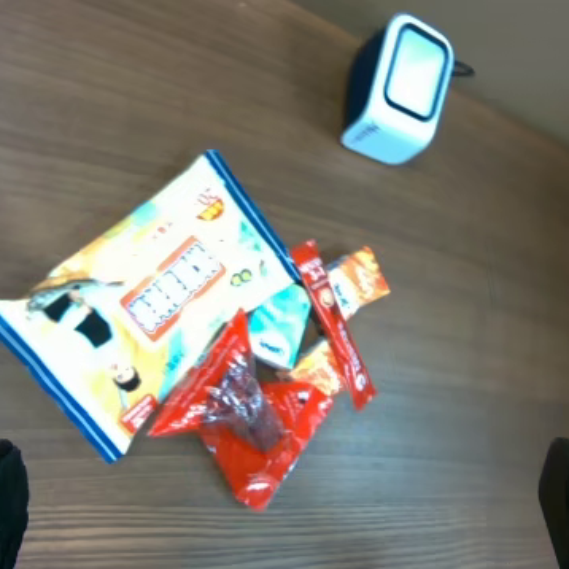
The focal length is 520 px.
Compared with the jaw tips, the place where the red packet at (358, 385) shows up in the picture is higher.
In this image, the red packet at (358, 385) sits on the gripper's right.
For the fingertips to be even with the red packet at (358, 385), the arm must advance 30.8 cm.
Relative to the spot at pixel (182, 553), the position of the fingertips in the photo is higher.
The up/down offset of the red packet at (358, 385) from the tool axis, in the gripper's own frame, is 21.4 cm down.
